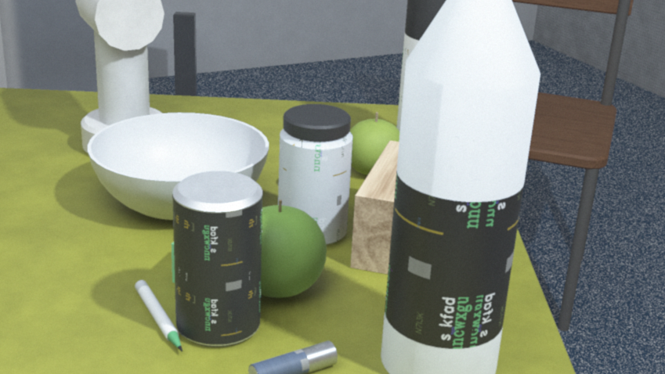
the pen at (158,313) depth estimate	73 cm
dist the bowl at (171,156) to the pen at (158,313)	28 cm
the battery at (293,364) z distance from camera	67 cm
point-to-point distance the point at (5,47)–the point at (84,163)	189 cm
